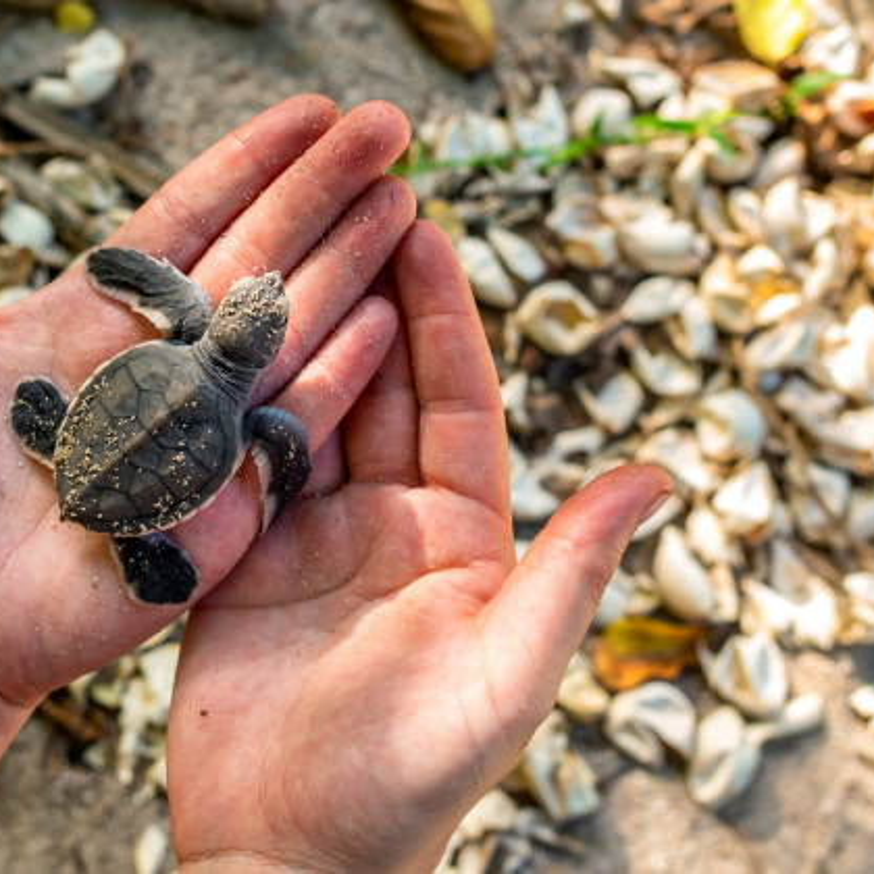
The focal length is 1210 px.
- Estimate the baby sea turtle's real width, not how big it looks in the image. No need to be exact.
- 7 cm
